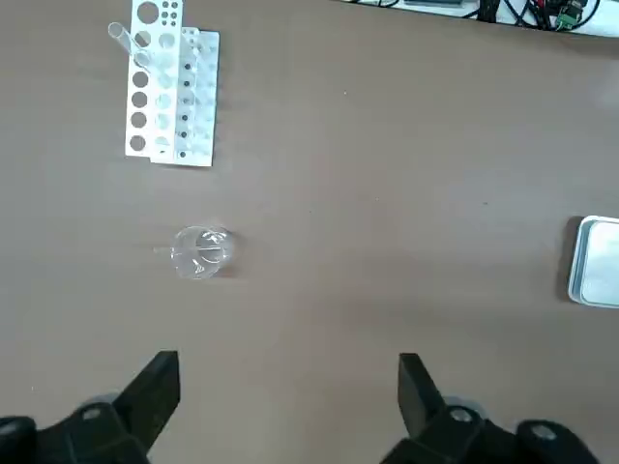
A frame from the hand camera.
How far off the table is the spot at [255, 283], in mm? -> It's 0 mm up.
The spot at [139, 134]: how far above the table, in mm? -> It's 97 mm up.
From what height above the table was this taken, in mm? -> It's 636 mm up.
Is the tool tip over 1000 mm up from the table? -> no
